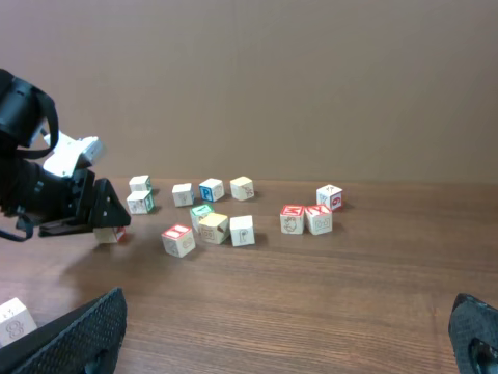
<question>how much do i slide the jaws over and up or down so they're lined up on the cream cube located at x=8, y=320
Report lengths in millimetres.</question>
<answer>271 millimeters left, 181 millimeters down.</answer>
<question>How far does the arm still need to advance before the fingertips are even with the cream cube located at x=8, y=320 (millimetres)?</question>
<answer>166 millimeters.</answer>
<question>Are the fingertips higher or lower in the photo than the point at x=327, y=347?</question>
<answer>Higher.</answer>
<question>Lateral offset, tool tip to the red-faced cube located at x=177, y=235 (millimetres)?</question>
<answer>147 millimeters left.</answer>
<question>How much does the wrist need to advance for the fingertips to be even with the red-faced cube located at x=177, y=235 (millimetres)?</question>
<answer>301 millimeters.</answer>
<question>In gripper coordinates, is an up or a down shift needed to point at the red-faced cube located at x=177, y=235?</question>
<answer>Down.</answer>
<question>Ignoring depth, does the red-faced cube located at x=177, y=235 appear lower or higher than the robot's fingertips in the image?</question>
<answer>Higher.</answer>
